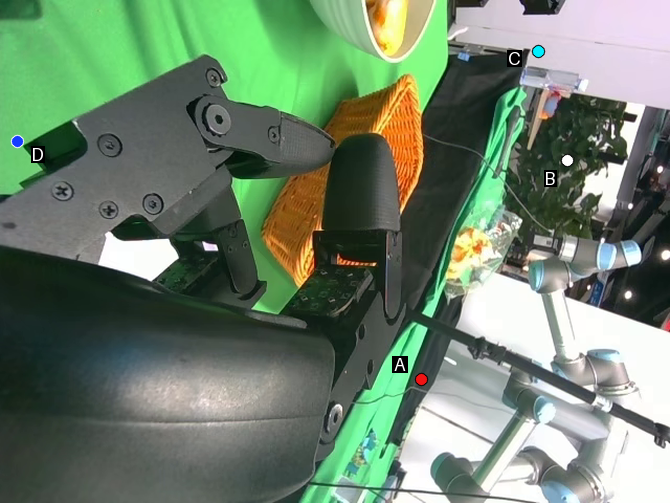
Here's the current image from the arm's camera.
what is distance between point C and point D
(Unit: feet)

10.8 ft

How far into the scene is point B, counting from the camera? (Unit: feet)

14.1 ft

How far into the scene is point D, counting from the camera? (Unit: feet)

0.7 ft

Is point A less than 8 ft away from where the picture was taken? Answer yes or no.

yes

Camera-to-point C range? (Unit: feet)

9.2 ft

